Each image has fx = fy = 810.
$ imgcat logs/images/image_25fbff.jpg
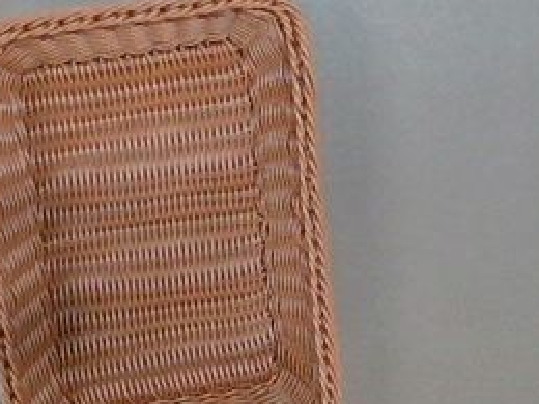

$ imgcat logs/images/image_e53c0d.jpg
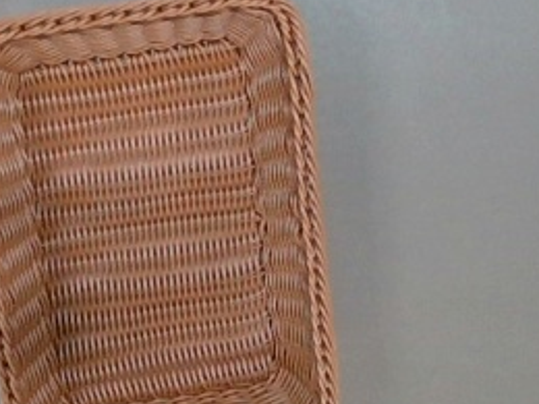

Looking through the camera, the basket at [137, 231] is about sixty-one centimetres away.
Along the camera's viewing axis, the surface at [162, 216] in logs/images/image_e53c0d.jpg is sixty-one centimetres out.
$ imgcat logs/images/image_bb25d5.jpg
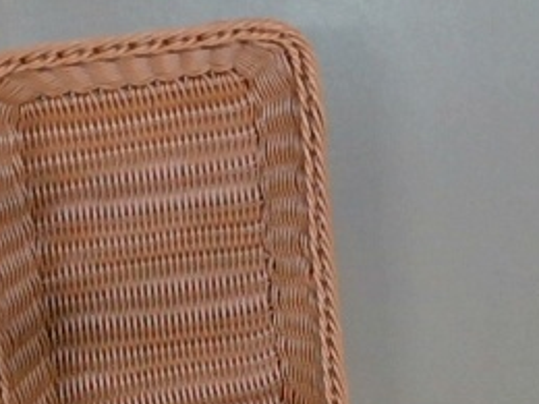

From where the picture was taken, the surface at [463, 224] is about sixty-one centimetres away.
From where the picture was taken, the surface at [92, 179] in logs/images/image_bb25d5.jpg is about fifty-seven centimetres away.
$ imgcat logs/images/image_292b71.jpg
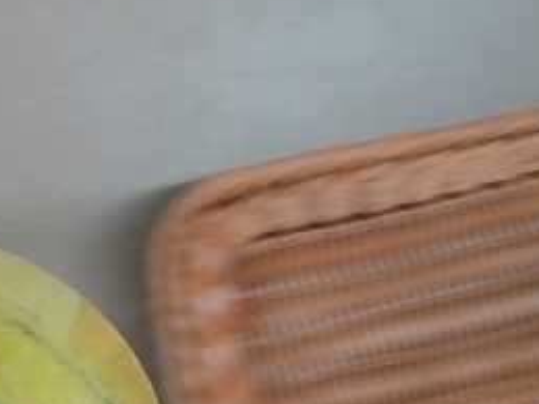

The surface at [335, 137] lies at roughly thirty-six centimetres from the camera.
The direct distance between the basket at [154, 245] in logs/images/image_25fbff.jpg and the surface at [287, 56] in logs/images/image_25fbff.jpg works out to eighteen centimetres.
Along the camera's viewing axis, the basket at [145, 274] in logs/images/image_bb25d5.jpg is fifty-nine centimetres out.
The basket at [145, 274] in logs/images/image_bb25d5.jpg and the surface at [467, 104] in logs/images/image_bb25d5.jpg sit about twenty-six centimetres from each other.
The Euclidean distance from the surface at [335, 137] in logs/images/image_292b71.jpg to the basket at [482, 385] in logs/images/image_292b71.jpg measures thirteen centimetres.
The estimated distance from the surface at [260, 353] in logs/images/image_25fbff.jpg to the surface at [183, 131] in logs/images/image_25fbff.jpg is eighteen centimetres.
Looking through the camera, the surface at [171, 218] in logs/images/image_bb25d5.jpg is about fifty-eight centimetres away.
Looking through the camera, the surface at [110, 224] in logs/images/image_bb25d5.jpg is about fifty-eight centimetres away.
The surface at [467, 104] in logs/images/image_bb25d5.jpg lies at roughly sixty centimetres from the camera.
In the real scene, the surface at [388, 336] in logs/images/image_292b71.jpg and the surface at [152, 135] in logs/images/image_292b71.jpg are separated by fourteen centimetres, point to point.
